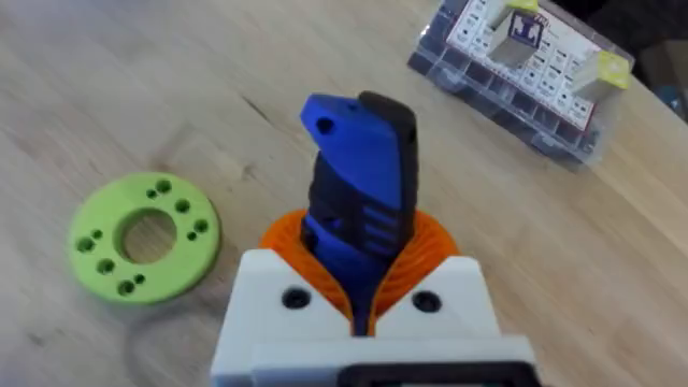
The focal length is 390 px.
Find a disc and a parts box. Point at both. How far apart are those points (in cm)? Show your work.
Disc: at (144, 237), depth ~ 27.0 cm
Parts box: at (533, 70), depth ~ 32.9 cm
Difference across the image ~ 32.3 cm
Depth difference = 32.9 - 27.0 = 5.9 cm
Straight-line distance = sqrt(difference across the image**2 + depth difference**2) = sqrt(32.3**2 + 5.9**2) = 32.8 cm
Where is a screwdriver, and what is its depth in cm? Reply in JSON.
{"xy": [360, 204], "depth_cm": 15.7}
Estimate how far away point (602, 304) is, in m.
0.337
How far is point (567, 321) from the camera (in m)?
0.328
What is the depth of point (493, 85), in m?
0.324
